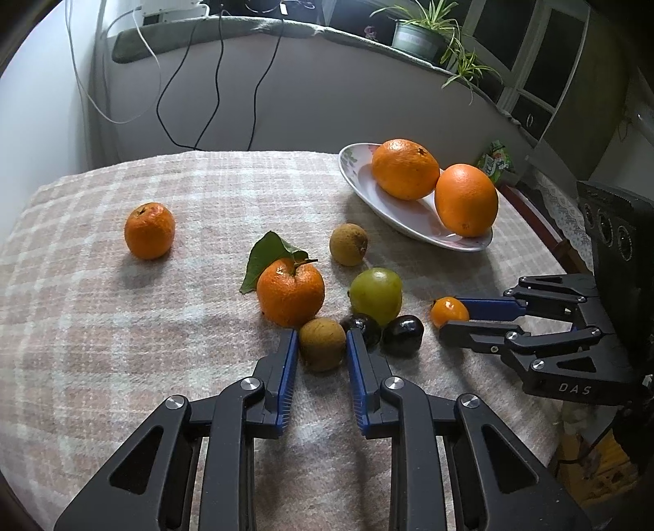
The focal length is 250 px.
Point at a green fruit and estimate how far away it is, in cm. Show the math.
Position in the image: (376, 295)
Edges: (353, 280), (401, 306)
Apparent size = √((401 − 353)² + (306 − 280)²) = 55 px
Physical size ≈ 3.4 cm
Depth = focal length × physical size ÷ apparent size = 250 × 3.4 ÷ 55 = 15.5 cm
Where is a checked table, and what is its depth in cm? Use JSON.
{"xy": [123, 348], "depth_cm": 10.4}
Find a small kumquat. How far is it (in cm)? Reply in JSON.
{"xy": [448, 311], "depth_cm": 15.1}
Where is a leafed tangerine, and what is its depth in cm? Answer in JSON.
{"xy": [291, 292], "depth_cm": 12.4}
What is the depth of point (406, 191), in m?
0.229
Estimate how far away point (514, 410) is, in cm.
12.8
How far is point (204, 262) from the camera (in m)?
0.157
